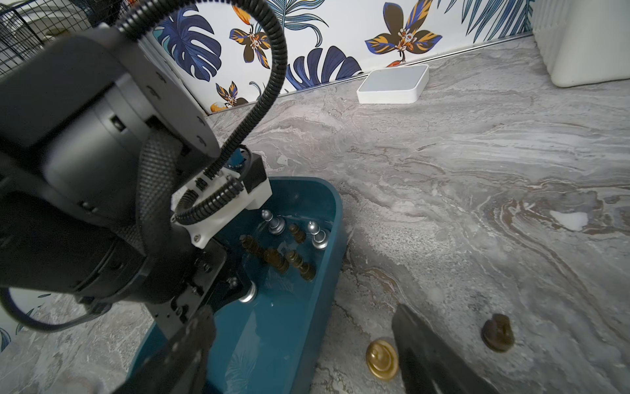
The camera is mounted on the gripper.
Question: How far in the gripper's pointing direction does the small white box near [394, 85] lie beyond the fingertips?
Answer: Ignoring sideways offset, the small white box near [394, 85] is ahead of the fingertips along the gripper's axis by 347 mm.

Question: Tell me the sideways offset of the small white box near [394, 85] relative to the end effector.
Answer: To line the gripper up with the small white box near [394, 85], it needs to move 148 mm to the right.

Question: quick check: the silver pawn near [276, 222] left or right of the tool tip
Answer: Relative to the gripper, the silver pawn near [276, 222] is on the left.

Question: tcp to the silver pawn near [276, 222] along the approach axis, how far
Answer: Looking down the gripper's axis, the fingertips are behind the silver pawn near [276, 222] by 195 mm.

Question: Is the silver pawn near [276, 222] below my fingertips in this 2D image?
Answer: No.

